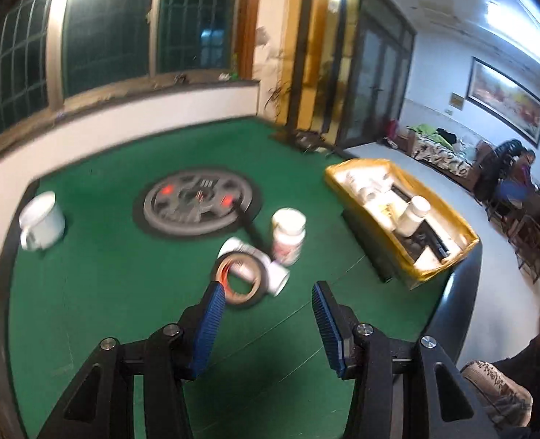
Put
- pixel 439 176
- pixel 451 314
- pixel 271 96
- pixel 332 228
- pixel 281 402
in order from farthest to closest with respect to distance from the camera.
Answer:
pixel 439 176
pixel 271 96
pixel 332 228
pixel 451 314
pixel 281 402

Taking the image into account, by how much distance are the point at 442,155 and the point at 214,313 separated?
13.915 feet

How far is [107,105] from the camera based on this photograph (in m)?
0.882

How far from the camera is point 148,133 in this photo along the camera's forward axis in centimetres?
113.9

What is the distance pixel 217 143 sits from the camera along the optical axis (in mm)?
611

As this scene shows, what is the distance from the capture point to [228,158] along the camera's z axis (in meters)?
0.534

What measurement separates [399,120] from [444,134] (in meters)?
1.044

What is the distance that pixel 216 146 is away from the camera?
1.940 feet

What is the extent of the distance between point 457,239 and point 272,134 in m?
0.609

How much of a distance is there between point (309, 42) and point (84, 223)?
1793mm

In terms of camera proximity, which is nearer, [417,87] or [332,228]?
[332,228]

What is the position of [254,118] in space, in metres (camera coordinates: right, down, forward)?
(-0.062, -0.413, 0.857)

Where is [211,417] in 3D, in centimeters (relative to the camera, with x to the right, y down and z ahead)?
(-5.3, 17.8, 13.9)

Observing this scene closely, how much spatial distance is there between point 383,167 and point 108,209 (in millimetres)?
594

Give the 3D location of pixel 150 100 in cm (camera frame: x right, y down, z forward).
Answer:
(-69.4, -70.3, 105.6)

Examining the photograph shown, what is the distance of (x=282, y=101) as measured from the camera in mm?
1678

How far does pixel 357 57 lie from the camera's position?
2.103 meters

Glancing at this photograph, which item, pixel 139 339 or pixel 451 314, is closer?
pixel 139 339

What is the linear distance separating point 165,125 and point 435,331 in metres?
1.509

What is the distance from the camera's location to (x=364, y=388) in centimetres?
4.5

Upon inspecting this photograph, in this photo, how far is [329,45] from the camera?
1.276 m

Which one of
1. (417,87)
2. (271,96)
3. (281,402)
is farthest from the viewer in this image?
(417,87)

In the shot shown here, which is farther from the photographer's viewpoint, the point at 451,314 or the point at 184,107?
the point at 184,107
